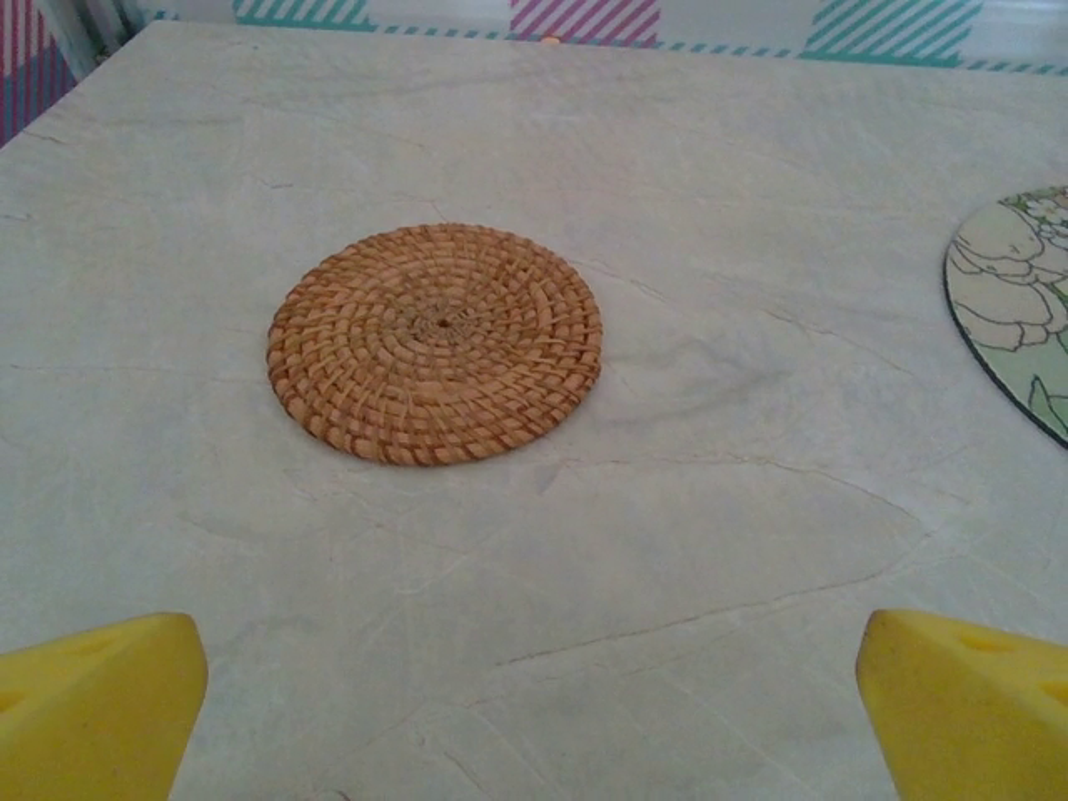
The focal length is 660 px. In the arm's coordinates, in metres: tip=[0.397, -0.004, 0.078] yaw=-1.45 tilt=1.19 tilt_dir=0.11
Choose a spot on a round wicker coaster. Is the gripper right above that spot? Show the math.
Round wicker coaster: at (436, 342)
Where the gripper would land: (518, 759)
Error right in the picture ~ -0.027 m
Error up in the picture ~ 0.117 m
Picture right, in the arm's axes = (cos(yaw), sin(yaw)) = (cos(-1.45), sin(-1.45)) = (0.121, -0.993)
Picture up, in the arm's axes = (-sin(yaw), cos(yaw)) = (0.993, 0.121)
Move = error right * picture right + error up * picture up = -0.027 * (0.121, -0.993) + 0.117 * (0.993, 0.121) = (0.113, 0.041) m
Target = tip + move = (0.397, -0.004) + (0.113, 0.041) = (0.510, 0.037) m
Length of the move = sqrt(0.113**2 + 0.041**2) = 0.120 m
Lined up (within 0.02 m)? 0.120 >= 0.02, so no
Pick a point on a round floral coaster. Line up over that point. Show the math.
Round floral coaster: at (1007, 259)
Where the gripper would land: (518, 759)
Error right in the picture ~ 0.182 m
Error up in the picture ~ 0.167 m
Picture right, in the arm's axes = (cos(yaw), sin(yaw)) = (cos(-1.45), sin(-1.45)) = (0.121, -0.993)
Picture up, in the arm's axes = (-sin(yaw), cos(yaw)) = (0.993, 0.121)
Move = error right * picture right + error up * picture up = 0.182 * (0.121, -0.993) + 0.167 * (0.993, 0.121) = (0.188, -0.161) m
Target = tip + move = (0.397, -0.004) + (0.188, -0.161) = (0.585, -0.165) m
Length of the move = sqrt(0.188**2 + (-0.161)**2) = 0.248 m
Already lined up (within 0.02 m)? 0.248 >= 0.02, so no
